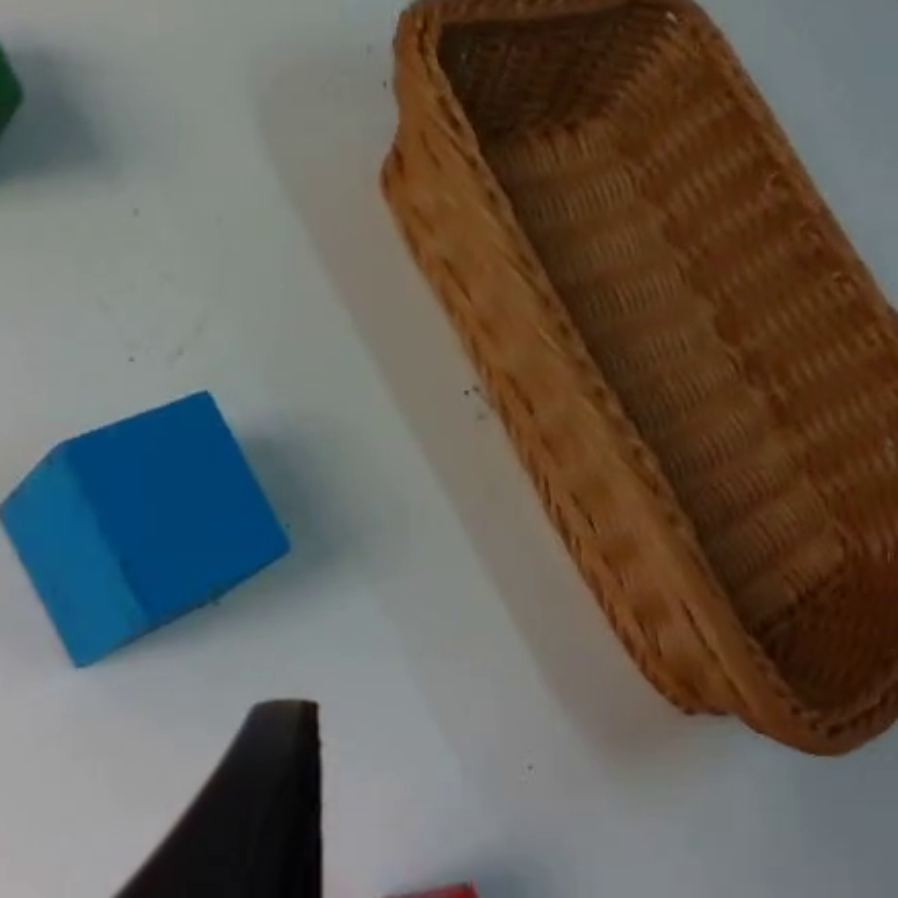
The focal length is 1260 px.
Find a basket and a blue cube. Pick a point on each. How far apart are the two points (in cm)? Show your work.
Basket: pixel (779, 512), depth ≈ 53.7 cm
Blue cube: pixel (140, 518), depth ≈ 32.5 cm
Difference across the image ≈ 23.1 cm
Depth difference = 53.7 − 32.5 = 21.2 cm
Total distance = √(difference across the image² + depth difference²) = √(23.1² + 21.2²) = 31.4 cm
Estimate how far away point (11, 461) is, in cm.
36.6
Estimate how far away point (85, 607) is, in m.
0.34
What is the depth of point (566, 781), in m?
0.42
